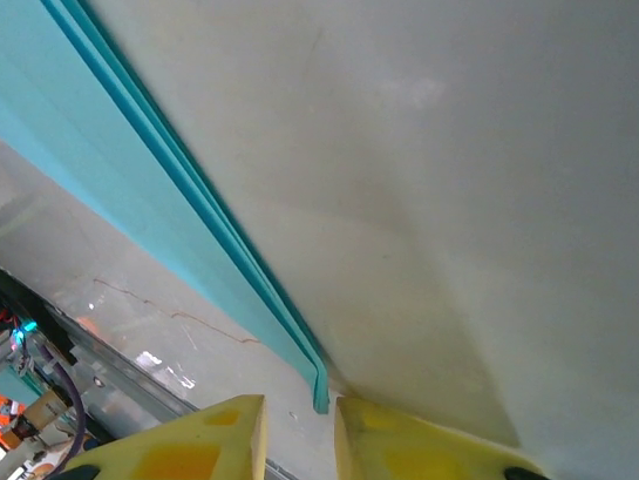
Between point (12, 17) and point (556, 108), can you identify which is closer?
point (556, 108)

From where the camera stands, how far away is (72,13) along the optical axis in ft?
0.205

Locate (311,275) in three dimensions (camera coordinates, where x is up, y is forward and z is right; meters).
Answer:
(-0.005, 0.071, -0.001)

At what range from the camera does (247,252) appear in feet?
0.253

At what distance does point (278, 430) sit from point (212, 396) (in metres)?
0.034

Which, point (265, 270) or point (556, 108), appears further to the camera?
point (265, 270)

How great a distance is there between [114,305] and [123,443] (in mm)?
104

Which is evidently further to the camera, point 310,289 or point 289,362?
point 289,362

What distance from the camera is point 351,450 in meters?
0.072

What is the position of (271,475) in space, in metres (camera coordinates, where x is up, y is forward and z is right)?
(-0.089, 0.169, -0.018)

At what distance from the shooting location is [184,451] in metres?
0.070

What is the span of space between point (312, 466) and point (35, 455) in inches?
51.66

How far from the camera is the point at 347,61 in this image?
0.044m

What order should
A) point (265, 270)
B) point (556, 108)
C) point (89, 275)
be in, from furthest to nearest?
point (89, 275) → point (265, 270) → point (556, 108)

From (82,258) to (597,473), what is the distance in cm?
14.7

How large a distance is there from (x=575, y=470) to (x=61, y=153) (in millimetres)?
109

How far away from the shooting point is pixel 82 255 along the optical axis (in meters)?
0.146

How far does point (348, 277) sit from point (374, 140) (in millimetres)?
23

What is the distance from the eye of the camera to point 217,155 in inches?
2.57

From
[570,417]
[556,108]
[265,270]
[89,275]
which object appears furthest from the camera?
[89,275]

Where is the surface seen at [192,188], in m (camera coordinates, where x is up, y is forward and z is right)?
(0.008, 0.073, -0.020)

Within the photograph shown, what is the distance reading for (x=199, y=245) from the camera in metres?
0.085

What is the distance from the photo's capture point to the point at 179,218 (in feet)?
0.271
